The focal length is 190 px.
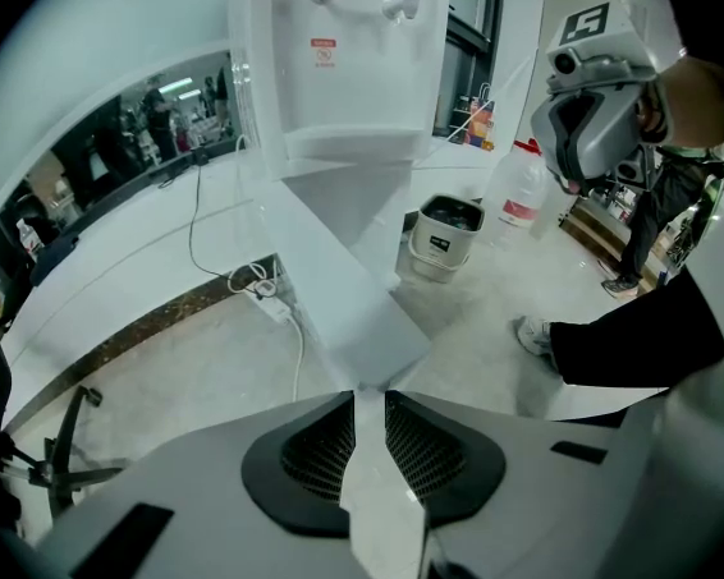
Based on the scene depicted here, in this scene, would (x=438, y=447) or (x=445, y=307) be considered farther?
(x=445, y=307)

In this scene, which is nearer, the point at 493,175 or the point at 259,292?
the point at 259,292

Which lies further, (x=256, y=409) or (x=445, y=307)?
(x=445, y=307)

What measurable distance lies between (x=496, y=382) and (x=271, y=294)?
70.5cm

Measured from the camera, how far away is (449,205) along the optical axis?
682mm

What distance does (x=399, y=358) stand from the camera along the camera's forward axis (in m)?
0.102

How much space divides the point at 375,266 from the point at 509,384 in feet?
1.738

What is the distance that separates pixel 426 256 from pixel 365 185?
327 millimetres

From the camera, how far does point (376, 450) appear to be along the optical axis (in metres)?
0.341

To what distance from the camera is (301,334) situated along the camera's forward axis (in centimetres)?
51.7

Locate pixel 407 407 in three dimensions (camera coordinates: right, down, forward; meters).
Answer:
(0.022, 0.057, 0.083)

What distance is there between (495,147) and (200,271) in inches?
58.61

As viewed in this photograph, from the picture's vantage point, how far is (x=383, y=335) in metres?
0.108

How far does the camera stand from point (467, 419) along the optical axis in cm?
6.2

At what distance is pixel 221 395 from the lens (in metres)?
0.394

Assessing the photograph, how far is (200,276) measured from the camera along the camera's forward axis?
1.614 ft

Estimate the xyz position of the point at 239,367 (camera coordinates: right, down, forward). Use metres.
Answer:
(-0.328, 0.207, 0.447)
